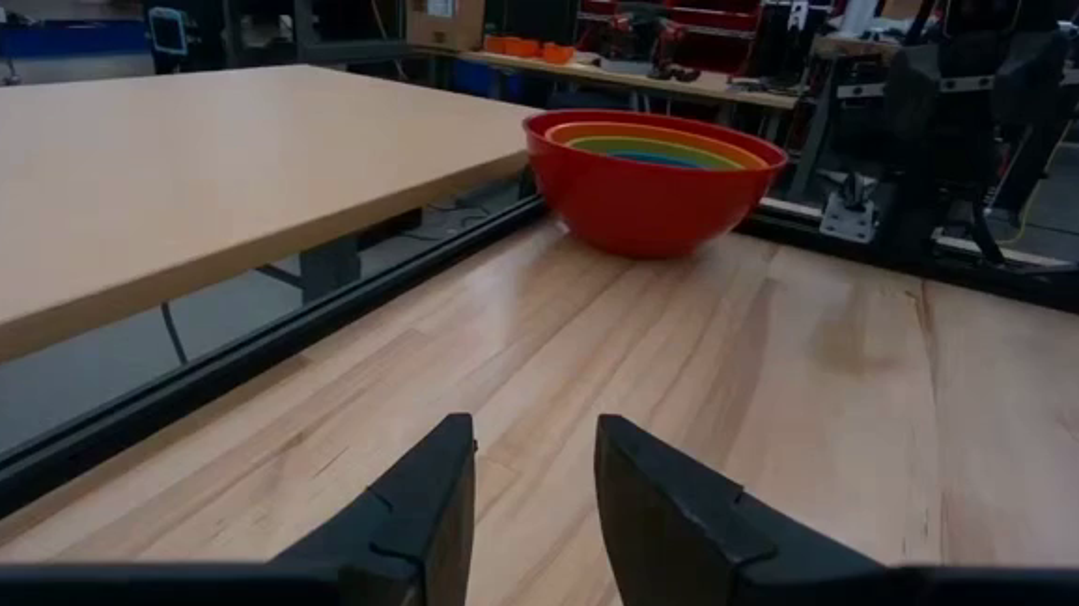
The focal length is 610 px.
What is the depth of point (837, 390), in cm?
42.4
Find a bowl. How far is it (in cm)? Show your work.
Pixel: (643, 206)
Edge pixels: (536, 177), (763, 193)
Apparent size = √((763 − 536)² + (193 − 177)²) = 228 px
Physical size ≈ 21.2 cm
Distance = focal length × physical size / apparent size = 610 × 21.2 / 228 = 56.7 cm
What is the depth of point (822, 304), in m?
0.549
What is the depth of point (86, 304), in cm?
38.5
